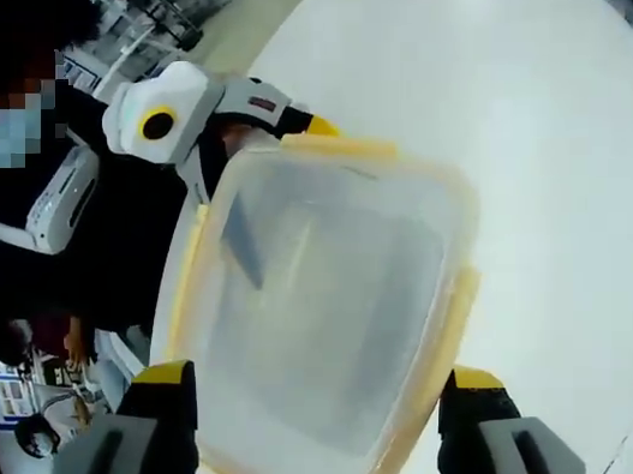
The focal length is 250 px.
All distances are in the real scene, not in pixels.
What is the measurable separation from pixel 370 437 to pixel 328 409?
4.0 cm

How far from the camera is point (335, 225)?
19.6 centimetres

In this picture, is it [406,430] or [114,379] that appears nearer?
[406,430]

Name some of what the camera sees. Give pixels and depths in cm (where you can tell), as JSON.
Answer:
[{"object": "wide white table", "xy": [544, 144]}, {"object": "lid", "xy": [327, 313], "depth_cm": 18.1}]

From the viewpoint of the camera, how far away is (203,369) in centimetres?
20.9

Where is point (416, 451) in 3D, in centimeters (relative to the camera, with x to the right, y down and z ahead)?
(7.5, 15.7, 12.6)

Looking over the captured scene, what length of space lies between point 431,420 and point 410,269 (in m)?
0.11

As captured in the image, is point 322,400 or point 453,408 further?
point 322,400

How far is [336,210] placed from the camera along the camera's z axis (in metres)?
0.20

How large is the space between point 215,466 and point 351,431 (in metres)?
0.17

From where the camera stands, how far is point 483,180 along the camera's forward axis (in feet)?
0.53

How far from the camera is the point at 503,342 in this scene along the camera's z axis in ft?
0.42

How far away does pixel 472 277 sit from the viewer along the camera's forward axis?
0.09 m

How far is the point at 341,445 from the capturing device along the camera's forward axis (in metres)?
0.15

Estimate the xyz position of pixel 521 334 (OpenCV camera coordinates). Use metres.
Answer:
(0.144, 0.064, 0.124)

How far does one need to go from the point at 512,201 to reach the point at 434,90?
12.6 centimetres

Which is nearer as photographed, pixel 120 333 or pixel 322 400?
pixel 322 400

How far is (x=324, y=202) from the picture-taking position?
8.04 inches
